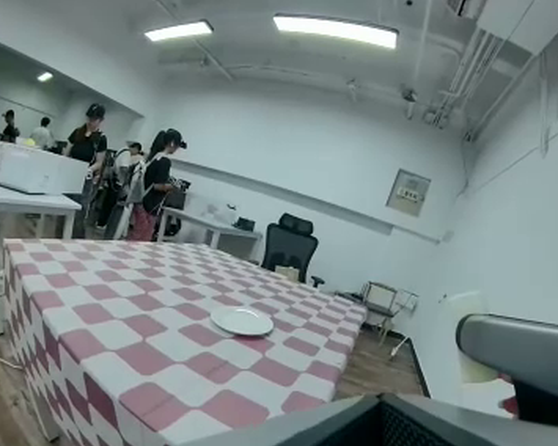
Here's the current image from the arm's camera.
Comparing how far the surface at column 256, row 178 and the surface at column 261, row 346 are from the camera, the nearer is the surface at column 261, row 346.
Measured from the camera, the surface at column 379, row 358 is 6.4 ft away.
Along the camera's viewing axis, the surface at column 379, row 365 is 5.9 ft out.
Given the surface at column 360, row 253 and the surface at column 467, row 264, the farther one from the lens is the surface at column 360, row 253.
From where the picture was taken, the surface at column 211, row 113 is about 14.1 ft away.
